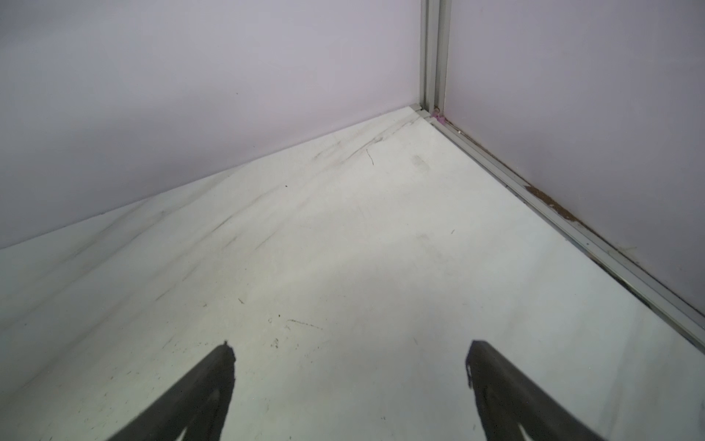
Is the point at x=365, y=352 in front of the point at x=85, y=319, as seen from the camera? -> Yes
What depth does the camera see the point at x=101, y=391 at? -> The point at x=101, y=391 sits about 19.8cm away.
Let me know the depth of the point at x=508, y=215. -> Roughly 23.9cm from the viewpoint.
